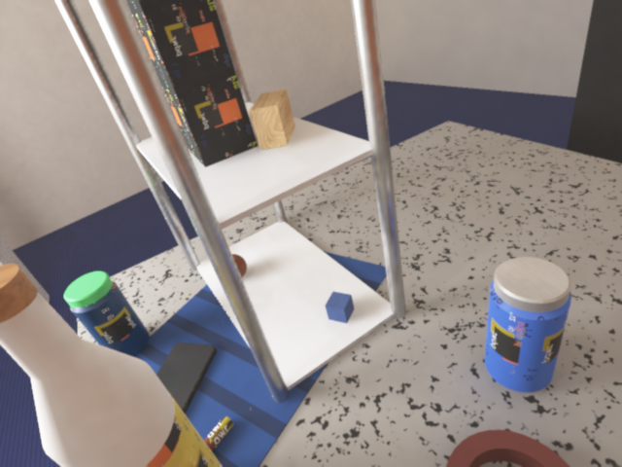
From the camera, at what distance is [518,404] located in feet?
1.284

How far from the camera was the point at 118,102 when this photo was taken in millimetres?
528

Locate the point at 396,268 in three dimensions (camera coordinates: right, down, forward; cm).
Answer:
(10.2, 4.1, 46.0)

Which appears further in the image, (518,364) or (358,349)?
(358,349)

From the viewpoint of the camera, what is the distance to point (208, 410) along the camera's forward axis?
45.8 centimetres

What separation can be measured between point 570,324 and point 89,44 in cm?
68.0

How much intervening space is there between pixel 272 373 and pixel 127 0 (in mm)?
414

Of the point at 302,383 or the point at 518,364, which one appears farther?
the point at 302,383

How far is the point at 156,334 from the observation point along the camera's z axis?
58.2 cm

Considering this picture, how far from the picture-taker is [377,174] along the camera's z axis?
39.2 cm

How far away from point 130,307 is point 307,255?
11.02 inches

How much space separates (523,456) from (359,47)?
15.06 inches

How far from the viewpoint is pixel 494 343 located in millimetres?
385

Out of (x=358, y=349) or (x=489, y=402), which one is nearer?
(x=489, y=402)

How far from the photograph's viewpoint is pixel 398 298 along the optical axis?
0.488 m

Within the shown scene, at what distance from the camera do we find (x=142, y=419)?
25.3 centimetres

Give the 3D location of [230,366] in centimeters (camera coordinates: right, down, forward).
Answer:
(-10.5, 17.4, 50.4)
